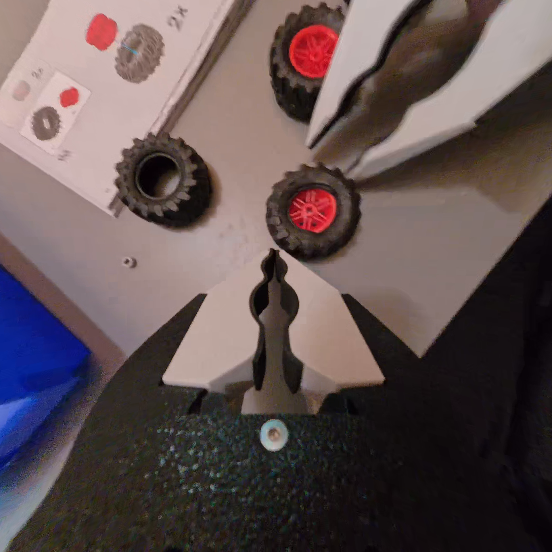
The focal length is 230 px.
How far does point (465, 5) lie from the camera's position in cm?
15.2

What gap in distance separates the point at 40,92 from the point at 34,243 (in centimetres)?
11.1

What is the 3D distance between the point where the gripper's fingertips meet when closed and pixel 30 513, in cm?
25.8

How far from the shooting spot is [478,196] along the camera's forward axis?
150mm

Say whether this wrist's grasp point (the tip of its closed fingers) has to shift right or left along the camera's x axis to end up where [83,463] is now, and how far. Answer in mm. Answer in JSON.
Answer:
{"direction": "left", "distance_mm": 40}

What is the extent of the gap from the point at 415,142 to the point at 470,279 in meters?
0.097

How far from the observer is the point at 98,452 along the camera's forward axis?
0.051m

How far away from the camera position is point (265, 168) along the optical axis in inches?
6.33

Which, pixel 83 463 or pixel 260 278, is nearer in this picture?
pixel 83 463

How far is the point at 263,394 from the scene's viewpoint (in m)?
0.159

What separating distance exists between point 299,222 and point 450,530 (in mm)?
136

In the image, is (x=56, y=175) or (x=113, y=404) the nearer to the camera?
(x=113, y=404)

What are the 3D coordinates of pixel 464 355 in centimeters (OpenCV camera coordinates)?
(14.2, 6.0, 17.4)

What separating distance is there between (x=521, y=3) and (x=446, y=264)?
11.5 centimetres

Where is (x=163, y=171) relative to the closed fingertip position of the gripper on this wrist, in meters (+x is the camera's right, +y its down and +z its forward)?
(-0.079, -0.059, 0.009)

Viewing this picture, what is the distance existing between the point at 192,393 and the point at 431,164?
0.611ft

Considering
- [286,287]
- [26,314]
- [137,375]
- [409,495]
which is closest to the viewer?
[409,495]

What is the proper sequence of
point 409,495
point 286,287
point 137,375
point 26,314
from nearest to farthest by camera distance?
point 409,495 < point 137,375 < point 286,287 < point 26,314

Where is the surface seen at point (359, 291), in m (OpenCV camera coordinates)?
(0.056, 0.010, 0.155)

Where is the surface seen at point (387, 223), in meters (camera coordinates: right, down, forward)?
(0.075, -0.035, 0.154)

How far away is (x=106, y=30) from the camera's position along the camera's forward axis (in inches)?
6.50

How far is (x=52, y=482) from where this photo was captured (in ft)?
0.548

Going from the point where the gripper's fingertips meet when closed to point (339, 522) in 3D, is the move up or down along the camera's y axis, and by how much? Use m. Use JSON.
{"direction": "down", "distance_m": 0.056}

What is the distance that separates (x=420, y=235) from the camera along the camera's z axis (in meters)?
0.153

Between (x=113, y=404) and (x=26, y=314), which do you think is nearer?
(x=113, y=404)

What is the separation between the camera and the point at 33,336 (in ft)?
0.469

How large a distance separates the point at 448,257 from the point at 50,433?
304 mm
